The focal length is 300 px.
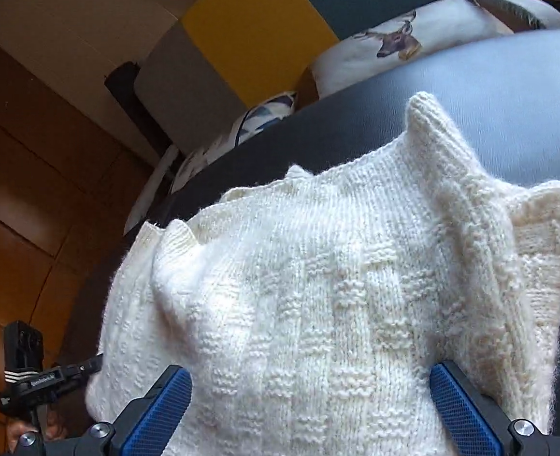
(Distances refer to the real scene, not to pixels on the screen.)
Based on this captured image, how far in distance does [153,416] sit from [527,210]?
15.8 cm

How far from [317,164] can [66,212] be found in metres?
1.325

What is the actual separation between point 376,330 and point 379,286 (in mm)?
19

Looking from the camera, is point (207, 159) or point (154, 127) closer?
point (207, 159)

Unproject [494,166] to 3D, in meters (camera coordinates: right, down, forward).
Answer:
(0.134, -0.046, 0.152)

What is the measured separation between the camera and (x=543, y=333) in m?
0.074

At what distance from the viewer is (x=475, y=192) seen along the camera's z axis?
3.81 inches

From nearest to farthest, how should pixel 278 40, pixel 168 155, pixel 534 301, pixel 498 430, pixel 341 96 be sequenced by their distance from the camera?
1. pixel 498 430
2. pixel 534 301
3. pixel 341 96
4. pixel 278 40
5. pixel 168 155

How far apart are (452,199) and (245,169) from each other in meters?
0.315

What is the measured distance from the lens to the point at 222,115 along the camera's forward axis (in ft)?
3.273

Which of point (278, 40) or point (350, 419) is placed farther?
point (278, 40)

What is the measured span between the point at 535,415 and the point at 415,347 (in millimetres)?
57

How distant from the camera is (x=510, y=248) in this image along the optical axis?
0.080 meters

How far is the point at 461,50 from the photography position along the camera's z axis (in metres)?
0.253

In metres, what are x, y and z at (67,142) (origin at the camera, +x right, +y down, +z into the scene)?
(-1.081, -0.485, 1.194)

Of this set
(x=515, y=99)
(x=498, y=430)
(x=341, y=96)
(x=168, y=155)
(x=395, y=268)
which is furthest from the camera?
(x=168, y=155)

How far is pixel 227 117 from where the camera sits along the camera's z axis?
99.8cm

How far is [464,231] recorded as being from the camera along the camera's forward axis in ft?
0.321

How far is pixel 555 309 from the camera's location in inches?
2.93

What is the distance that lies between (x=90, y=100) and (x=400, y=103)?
1.580m

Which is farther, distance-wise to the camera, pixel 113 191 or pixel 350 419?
pixel 113 191

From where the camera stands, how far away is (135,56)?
42.03 inches

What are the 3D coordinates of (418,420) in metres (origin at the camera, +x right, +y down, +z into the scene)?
(0.050, 0.069, 0.083)
